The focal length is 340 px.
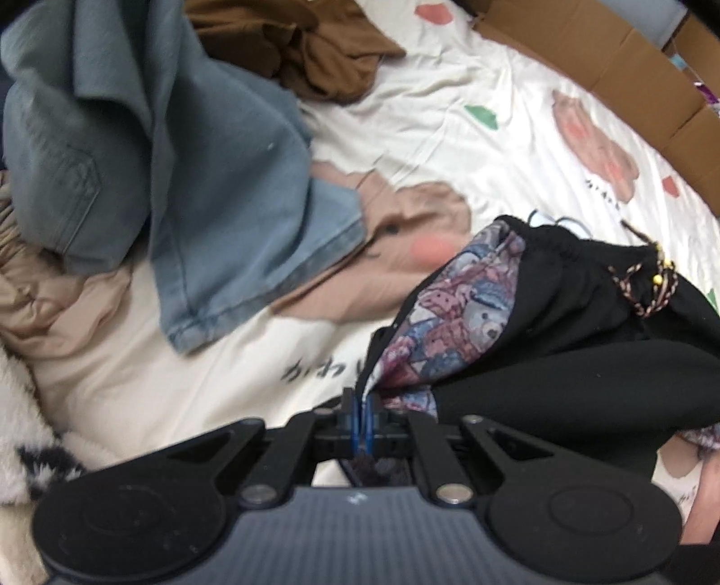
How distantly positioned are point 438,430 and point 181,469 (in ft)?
0.226

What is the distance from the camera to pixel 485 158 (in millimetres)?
332

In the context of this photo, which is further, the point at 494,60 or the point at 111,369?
the point at 494,60

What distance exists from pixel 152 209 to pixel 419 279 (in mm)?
221

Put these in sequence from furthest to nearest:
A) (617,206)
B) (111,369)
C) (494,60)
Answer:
(494,60), (617,206), (111,369)

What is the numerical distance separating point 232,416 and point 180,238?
148 mm

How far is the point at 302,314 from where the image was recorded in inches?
9.68

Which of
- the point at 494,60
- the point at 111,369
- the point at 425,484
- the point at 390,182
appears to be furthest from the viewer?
the point at 494,60

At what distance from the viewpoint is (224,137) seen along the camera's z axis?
21.7 centimetres

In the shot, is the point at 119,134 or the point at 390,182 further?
the point at 390,182

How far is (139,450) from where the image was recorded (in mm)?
204

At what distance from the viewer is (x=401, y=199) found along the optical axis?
11.52 inches

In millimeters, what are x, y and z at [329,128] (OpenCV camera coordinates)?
(-30, -194, 300)

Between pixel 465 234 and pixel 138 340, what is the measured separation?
303mm

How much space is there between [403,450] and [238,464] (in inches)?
1.96

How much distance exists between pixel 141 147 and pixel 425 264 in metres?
0.243

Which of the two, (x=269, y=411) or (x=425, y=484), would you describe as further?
(x=269, y=411)

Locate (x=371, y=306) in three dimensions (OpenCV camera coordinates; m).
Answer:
(0.010, -0.009, 0.261)

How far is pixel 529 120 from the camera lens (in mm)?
361

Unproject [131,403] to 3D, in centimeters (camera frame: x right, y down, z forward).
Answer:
(-18.1, 6.8, 21.4)

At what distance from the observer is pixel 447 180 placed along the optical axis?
0.314 meters

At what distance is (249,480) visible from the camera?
0.063 metres

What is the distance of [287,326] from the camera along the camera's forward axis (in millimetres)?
240
